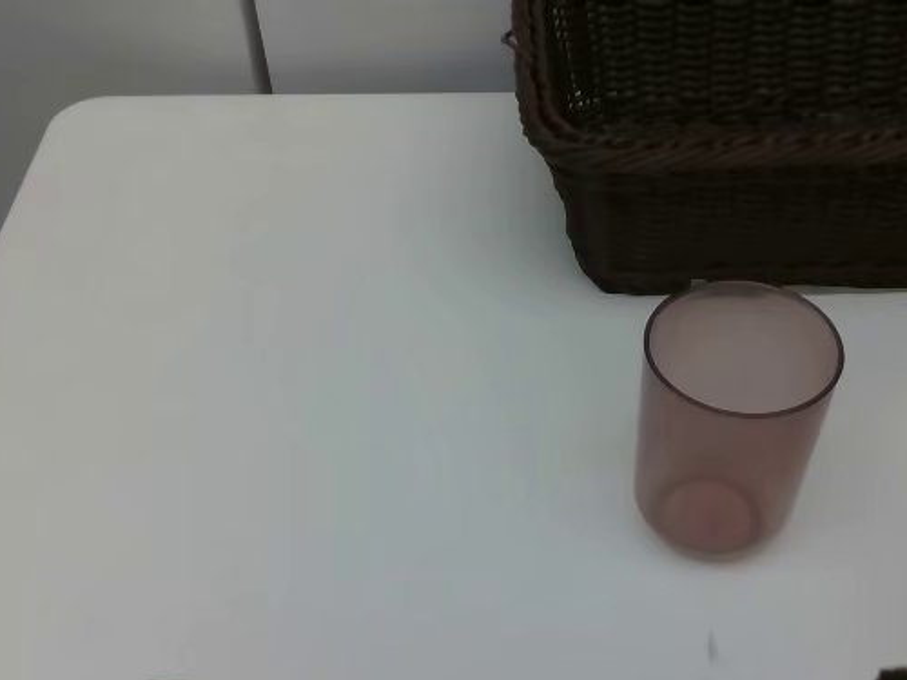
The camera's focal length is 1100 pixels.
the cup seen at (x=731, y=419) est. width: 66 millimeters.
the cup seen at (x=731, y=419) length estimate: 106 millimeters.
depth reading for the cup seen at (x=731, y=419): 364 millimeters.
